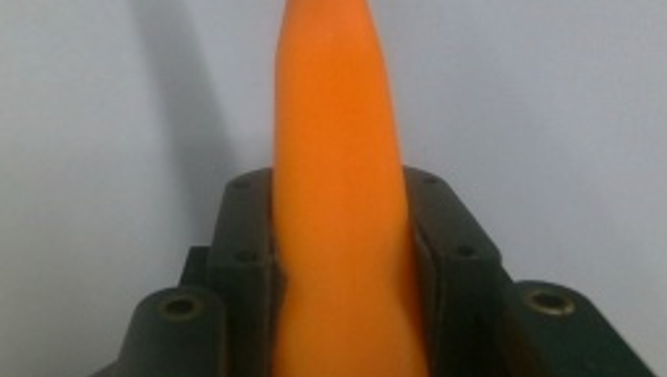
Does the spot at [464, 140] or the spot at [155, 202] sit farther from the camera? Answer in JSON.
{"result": "spot at [464, 140]"}
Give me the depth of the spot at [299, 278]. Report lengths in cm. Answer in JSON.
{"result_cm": 8.1}
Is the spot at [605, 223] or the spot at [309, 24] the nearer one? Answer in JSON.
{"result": "spot at [309, 24]"}
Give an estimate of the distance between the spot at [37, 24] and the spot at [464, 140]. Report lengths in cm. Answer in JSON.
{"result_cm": 14.6}
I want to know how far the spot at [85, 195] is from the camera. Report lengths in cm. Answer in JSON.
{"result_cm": 15.1}
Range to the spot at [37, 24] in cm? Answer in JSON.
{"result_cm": 17.5}
